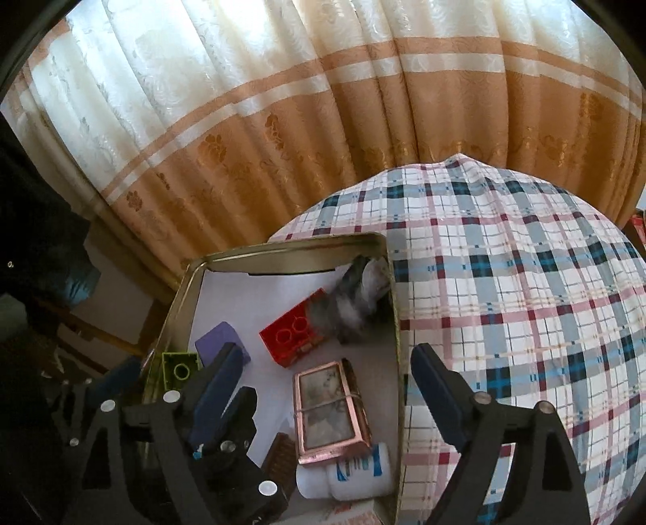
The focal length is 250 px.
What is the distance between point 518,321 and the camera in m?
0.157

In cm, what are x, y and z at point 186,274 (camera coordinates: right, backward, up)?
(-14.3, -22.7, 0.4)

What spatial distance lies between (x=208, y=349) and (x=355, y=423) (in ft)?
0.461

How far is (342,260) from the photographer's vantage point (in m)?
0.224

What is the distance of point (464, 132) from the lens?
34.9cm

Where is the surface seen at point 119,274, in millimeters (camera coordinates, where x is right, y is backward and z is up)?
(-1067, -955, 21)

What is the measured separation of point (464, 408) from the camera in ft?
0.209

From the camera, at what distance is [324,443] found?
0.111 metres

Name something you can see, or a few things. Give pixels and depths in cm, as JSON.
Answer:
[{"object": "plaid cloth", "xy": [525, 282], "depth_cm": 17.0}, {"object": "copper-framed box", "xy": [327, 411], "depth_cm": 12.9}, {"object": "white bottle", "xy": [347, 473], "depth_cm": 10.6}]

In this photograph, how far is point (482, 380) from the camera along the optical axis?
146 mm

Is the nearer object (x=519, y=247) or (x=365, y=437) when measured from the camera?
(x=365, y=437)

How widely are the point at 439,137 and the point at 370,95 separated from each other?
14.7cm

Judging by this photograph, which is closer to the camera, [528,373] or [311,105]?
[528,373]

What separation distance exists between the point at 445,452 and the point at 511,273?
16.2cm

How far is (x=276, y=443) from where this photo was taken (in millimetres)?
142

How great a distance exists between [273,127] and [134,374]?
47.0 centimetres

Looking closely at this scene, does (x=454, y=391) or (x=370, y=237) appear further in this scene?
(x=370, y=237)

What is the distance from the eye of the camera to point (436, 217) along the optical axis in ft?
0.778
